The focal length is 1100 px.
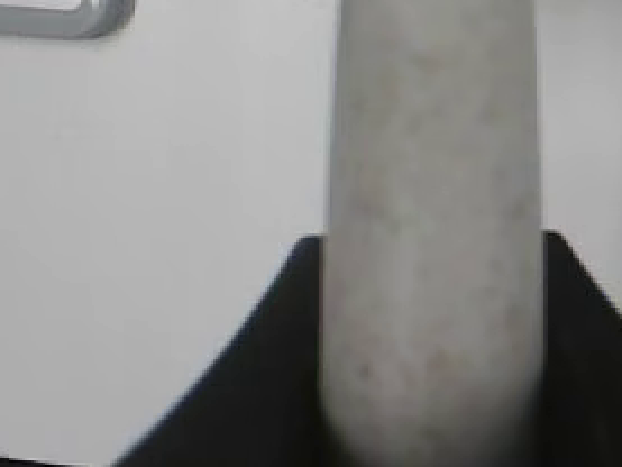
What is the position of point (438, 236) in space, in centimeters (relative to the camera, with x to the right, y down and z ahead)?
(1.0, 0.0, 8.3)

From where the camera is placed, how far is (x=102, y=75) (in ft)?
1.013

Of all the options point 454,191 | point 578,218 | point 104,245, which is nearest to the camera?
point 454,191

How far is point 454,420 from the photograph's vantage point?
0.084 meters

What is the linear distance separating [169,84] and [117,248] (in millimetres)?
49

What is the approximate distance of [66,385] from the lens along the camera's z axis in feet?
1.090

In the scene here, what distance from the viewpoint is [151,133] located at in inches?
12.20

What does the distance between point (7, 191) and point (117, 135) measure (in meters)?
0.036

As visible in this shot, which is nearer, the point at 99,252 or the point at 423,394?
the point at 423,394

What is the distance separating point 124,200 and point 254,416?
9.30 inches

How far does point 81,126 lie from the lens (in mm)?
313

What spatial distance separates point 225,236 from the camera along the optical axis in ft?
1.024

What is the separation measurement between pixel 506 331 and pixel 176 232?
0.774 ft

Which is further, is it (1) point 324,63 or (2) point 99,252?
(2) point 99,252

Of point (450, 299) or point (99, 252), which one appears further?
point (99, 252)

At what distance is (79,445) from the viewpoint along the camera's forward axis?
0.335 m

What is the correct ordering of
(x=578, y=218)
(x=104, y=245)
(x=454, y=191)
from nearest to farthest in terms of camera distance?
(x=454, y=191)
(x=578, y=218)
(x=104, y=245)

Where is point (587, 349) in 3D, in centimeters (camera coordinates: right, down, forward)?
(2.3, 1.0, 9.1)

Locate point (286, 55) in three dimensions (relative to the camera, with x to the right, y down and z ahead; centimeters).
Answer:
(-0.7, -4.8, 29.7)

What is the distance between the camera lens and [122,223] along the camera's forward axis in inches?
12.50

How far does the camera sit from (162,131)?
0.309 metres

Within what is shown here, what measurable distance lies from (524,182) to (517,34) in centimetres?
1.2

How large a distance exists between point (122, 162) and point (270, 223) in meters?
0.044
